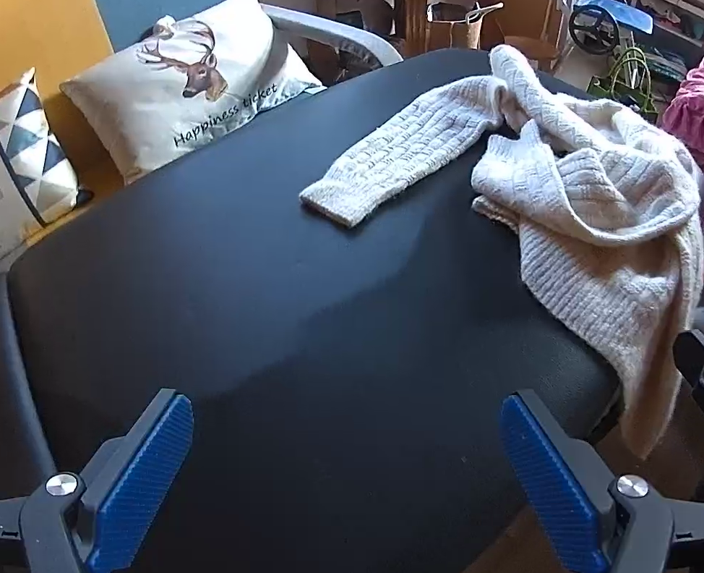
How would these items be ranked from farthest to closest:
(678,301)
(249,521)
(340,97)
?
1. (340,97)
2. (678,301)
3. (249,521)

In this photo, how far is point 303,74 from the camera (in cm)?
99.4

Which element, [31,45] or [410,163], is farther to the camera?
[31,45]

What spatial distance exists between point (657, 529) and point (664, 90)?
2.352 m

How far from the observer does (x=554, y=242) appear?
0.396m

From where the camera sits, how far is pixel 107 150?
853mm

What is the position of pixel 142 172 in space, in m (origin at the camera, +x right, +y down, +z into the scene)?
(-0.424, -0.227, 0.801)

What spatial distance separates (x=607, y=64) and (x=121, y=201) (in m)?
1.782

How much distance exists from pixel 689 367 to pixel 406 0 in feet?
4.188

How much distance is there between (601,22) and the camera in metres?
1.185

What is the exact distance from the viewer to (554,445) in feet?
0.284

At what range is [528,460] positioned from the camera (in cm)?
9.6

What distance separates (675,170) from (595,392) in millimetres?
267

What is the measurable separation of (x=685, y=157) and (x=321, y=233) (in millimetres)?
459

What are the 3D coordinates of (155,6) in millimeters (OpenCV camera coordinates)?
(-465, -654, 813)

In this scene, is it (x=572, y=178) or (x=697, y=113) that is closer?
(x=572, y=178)

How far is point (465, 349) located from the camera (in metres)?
0.355

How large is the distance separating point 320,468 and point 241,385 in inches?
3.74

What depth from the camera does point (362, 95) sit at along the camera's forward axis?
629mm

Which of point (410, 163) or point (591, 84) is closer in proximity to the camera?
point (410, 163)

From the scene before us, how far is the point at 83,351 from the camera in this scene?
37.0 cm

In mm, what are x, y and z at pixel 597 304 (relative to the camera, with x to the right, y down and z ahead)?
(222, 18, 355)

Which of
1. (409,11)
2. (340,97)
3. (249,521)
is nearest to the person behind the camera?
(249,521)
